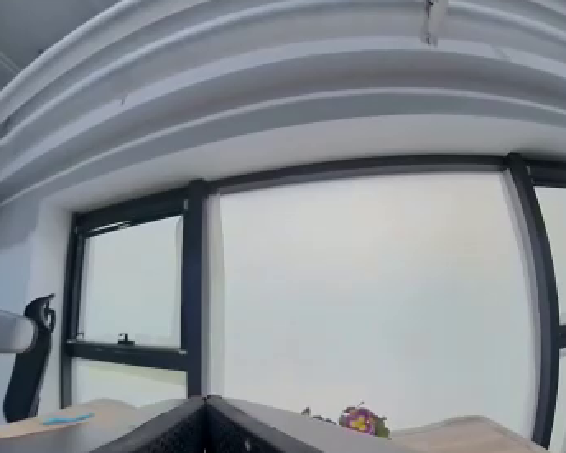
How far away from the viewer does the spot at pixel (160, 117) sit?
1098 millimeters
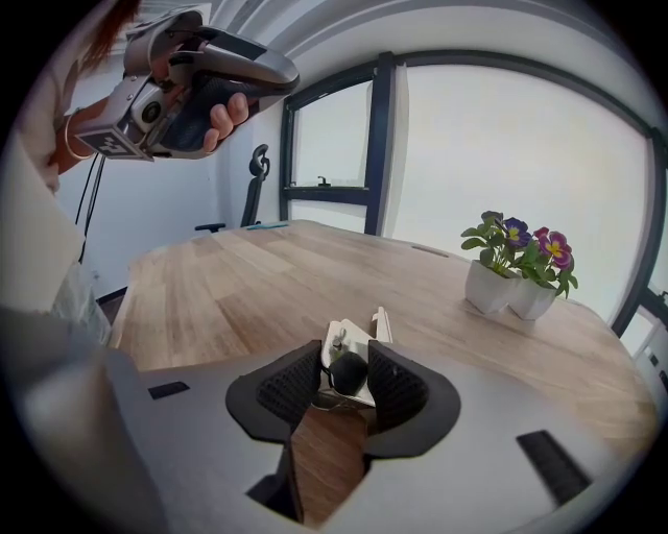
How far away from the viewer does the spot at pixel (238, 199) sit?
1377 millimeters
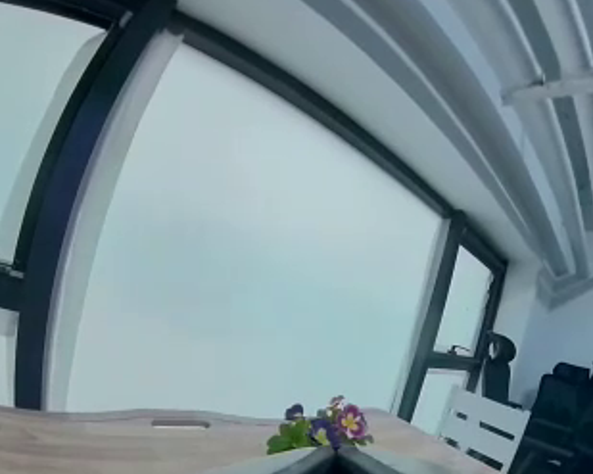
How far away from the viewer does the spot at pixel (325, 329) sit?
1163 millimeters
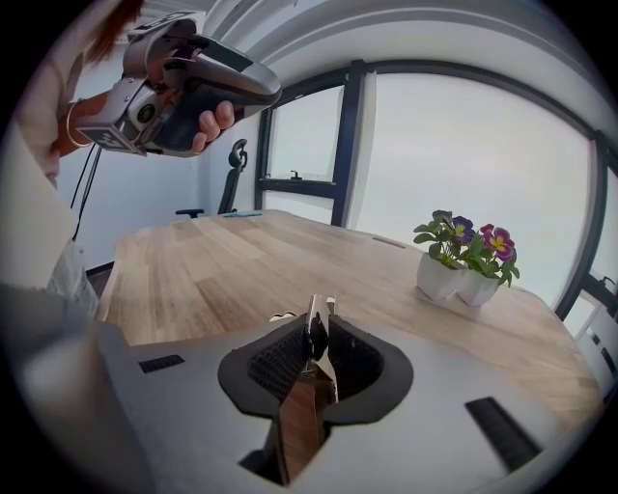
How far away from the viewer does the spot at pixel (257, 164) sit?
1244 millimeters
